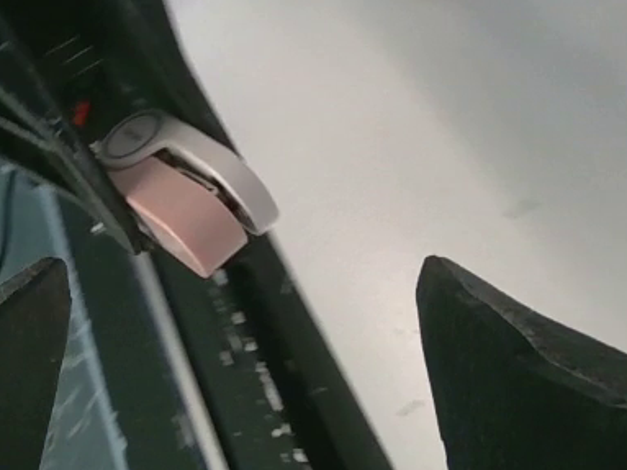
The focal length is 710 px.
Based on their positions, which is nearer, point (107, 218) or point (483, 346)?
point (483, 346)

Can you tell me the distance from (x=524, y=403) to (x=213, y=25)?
399 millimetres

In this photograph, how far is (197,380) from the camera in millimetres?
394

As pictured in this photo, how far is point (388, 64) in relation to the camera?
0.350 meters

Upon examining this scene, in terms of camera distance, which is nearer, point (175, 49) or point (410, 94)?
point (175, 49)

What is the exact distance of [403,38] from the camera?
0.347m

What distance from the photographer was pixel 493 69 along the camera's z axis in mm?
313

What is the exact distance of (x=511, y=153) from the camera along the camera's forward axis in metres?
0.299

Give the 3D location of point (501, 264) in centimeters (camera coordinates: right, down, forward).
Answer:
(7.5, 1.1, 29.4)

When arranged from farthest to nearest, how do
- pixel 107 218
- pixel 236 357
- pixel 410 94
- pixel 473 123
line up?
pixel 236 357 > pixel 410 94 > pixel 473 123 > pixel 107 218

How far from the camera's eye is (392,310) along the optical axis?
324 millimetres

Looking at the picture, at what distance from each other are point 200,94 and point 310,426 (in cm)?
19.2

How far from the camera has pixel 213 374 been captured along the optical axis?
388 millimetres

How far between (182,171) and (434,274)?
0.285 ft

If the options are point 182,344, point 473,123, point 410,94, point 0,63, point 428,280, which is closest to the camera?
point 428,280

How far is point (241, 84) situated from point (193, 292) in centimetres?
12.8

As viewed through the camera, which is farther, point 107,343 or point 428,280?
point 107,343

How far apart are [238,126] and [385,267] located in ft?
0.460

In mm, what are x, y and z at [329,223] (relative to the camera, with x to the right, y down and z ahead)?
(7, -6, 357)

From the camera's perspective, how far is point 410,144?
334 mm

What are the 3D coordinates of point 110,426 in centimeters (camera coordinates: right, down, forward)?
(-12.6, 11.8, 43.3)

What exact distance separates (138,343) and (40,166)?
0.757 ft

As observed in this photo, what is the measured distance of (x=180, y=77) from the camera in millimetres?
206
